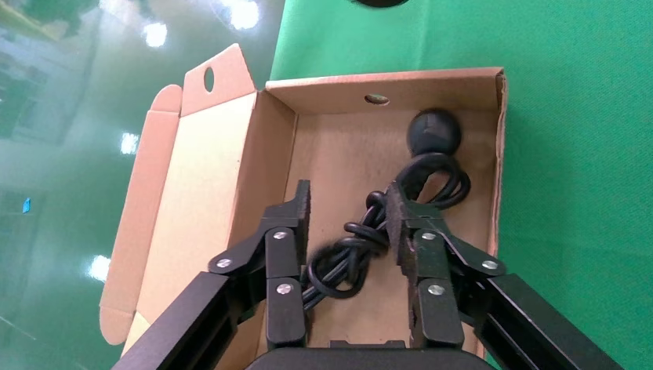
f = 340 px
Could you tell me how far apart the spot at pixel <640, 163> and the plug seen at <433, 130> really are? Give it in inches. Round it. They're about 5in apart.
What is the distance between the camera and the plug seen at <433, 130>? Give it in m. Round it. Depth: 0.24m.
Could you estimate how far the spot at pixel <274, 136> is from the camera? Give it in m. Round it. Maybe 0.30m.
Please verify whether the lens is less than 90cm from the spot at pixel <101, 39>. yes
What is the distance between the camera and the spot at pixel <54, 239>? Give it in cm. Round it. About 50cm.
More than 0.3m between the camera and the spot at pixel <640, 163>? no
